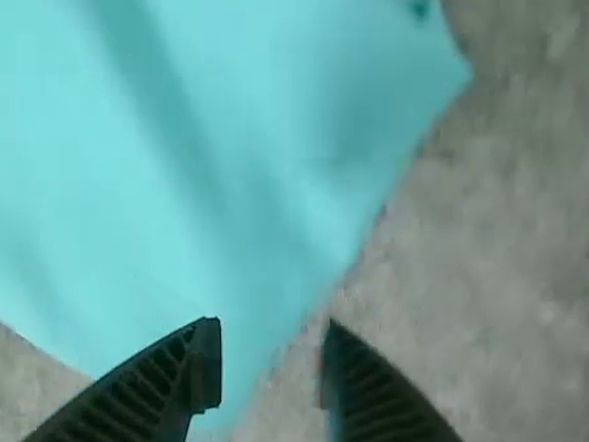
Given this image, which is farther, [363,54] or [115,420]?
[363,54]

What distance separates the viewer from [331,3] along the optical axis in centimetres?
16.8

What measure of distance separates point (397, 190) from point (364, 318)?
0.05 m

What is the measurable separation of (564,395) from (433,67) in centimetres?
12.6

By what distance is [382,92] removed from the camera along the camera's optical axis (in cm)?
17.6

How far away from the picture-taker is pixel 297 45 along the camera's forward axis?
171 mm

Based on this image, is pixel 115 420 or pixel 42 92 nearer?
pixel 115 420

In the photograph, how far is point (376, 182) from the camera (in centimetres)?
18.5

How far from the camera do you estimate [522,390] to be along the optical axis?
0.21m

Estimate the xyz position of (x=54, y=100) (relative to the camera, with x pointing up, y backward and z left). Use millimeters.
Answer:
(36, -173, 71)

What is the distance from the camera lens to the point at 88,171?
18.1 cm

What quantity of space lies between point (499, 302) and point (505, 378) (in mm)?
31

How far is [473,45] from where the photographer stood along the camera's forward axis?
0.17m

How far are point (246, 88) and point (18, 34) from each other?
0.07m

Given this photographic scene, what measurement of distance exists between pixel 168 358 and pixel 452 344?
0.399 feet

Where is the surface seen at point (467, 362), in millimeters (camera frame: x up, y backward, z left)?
(-49, -208, -60)

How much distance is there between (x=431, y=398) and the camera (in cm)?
21.2

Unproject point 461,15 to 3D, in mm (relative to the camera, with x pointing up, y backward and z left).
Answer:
(57, -170, -46)

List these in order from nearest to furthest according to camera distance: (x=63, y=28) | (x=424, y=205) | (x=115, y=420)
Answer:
(x=115, y=420) < (x=63, y=28) < (x=424, y=205)

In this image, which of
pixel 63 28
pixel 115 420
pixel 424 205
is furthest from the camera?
pixel 424 205

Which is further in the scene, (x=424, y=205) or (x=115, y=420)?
(x=424, y=205)

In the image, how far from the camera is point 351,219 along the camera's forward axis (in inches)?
7.42

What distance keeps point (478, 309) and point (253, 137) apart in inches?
3.72
